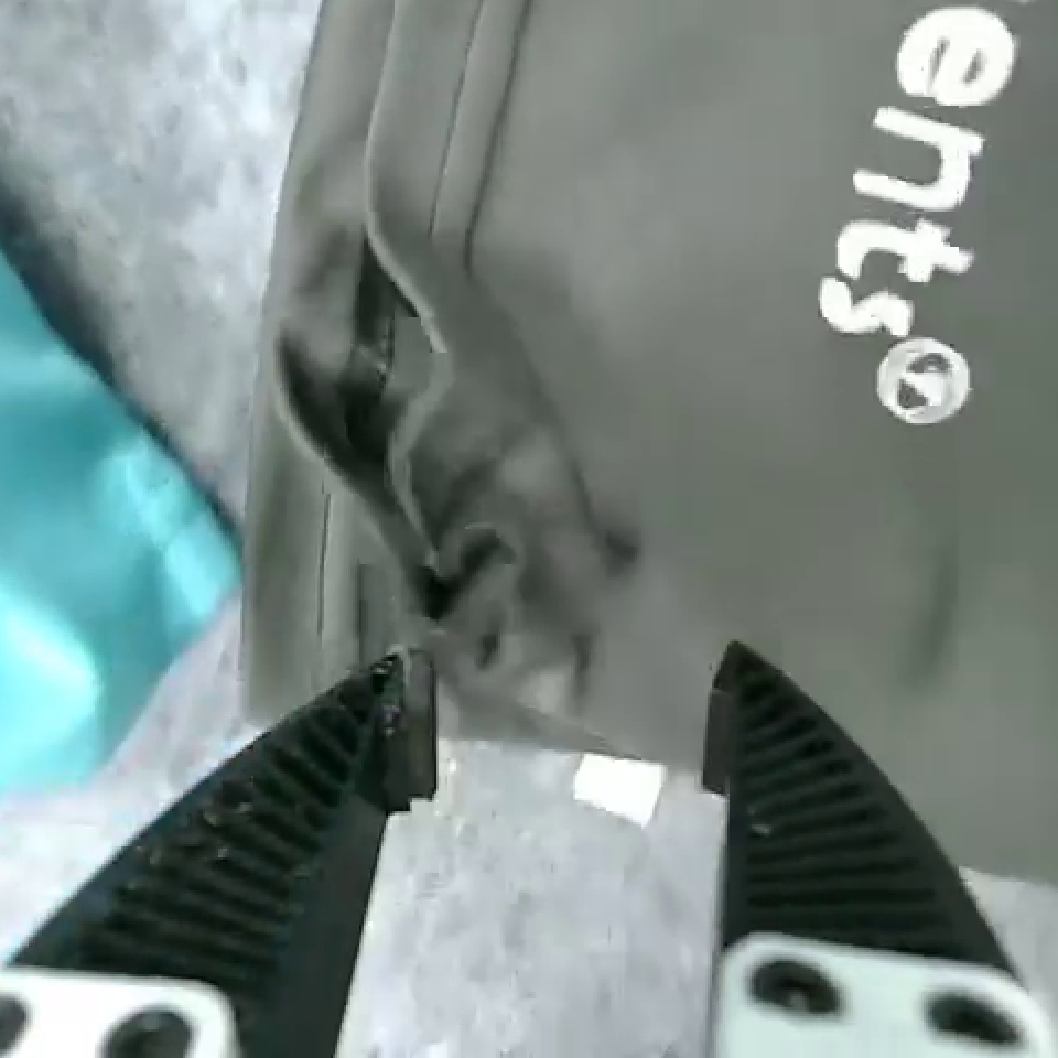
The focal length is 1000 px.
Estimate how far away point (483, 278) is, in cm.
14.9
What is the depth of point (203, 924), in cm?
8.5
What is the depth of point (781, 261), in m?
0.148
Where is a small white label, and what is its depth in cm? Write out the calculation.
Position in the image: (622, 790)
Endpoints: (579, 767), (657, 798)
Size in the image = sqrt((657 - 579)**2 + (798 - 767)**2) = 84 px
True size ~ 1.7 cm
Distance from the camera = focal length * true size / size in the image = 1000 * 1.7 / 84 = 20.2 cm
